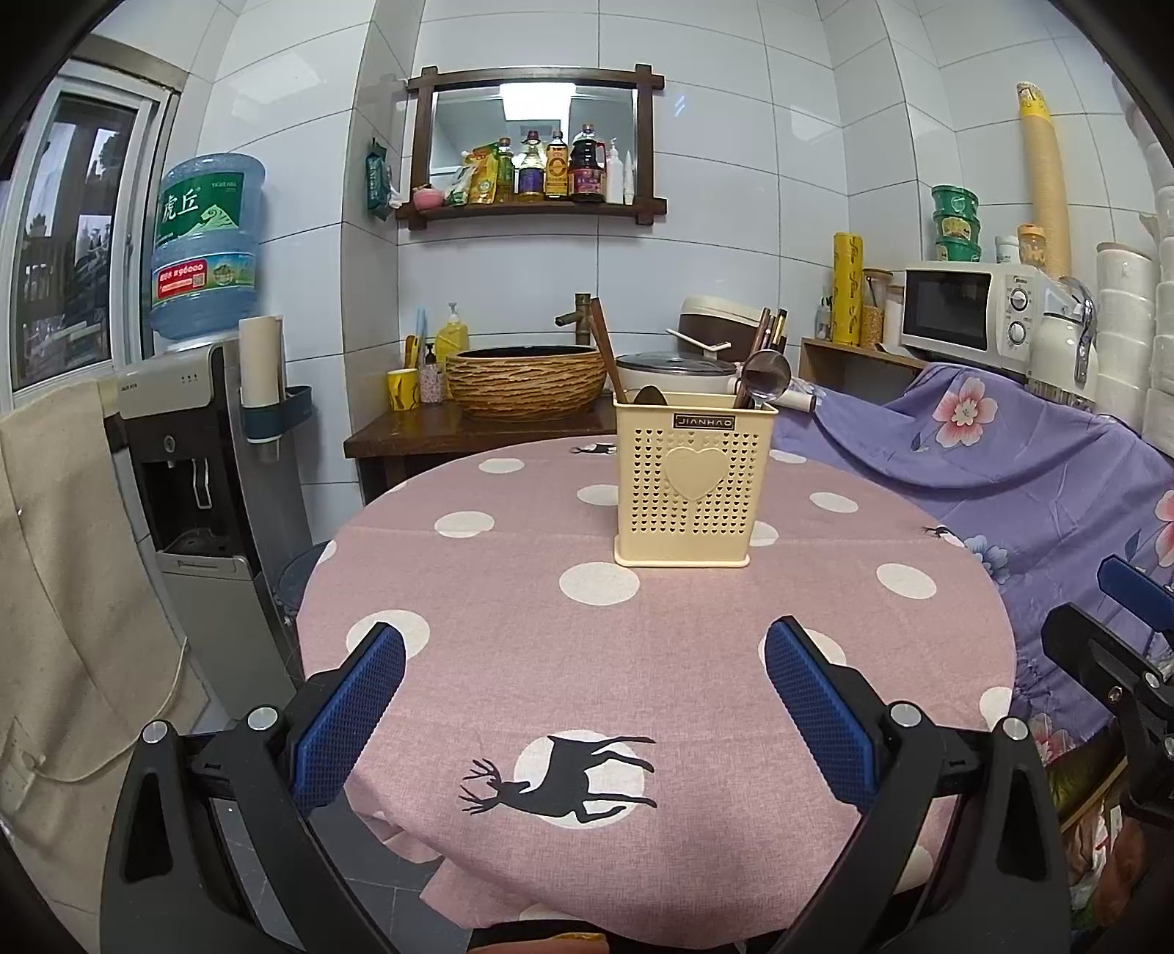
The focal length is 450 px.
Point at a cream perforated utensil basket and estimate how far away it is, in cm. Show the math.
Position in the image: (695, 455)
Endpoints: (619, 478), (763, 481)
Size in pixels = √((763 − 619)² + (481 − 478)²) = 144 px
Actual size ≈ 13.1 cm
Depth = focal length × actual size / size in pixels = 450 × 13.1 / 144 = 40.9 cm
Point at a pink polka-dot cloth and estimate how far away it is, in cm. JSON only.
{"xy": [564, 677], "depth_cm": 29.1}
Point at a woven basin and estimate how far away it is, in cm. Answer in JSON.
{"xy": [532, 382], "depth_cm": 89.2}
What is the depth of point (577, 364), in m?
0.91
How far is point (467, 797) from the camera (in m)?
0.20
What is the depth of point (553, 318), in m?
1.25
